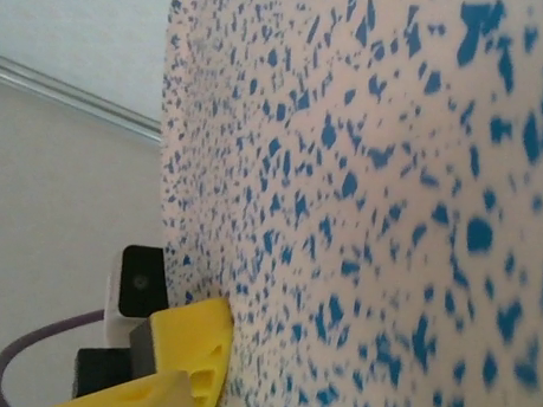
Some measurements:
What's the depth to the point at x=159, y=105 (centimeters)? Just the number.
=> 84.9
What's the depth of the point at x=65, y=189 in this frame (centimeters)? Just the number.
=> 82.6
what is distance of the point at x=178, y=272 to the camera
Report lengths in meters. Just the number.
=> 0.241
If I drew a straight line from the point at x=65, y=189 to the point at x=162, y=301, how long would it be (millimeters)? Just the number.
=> 640
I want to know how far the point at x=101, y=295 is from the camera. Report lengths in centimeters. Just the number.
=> 79.9
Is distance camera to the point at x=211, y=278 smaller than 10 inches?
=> Yes
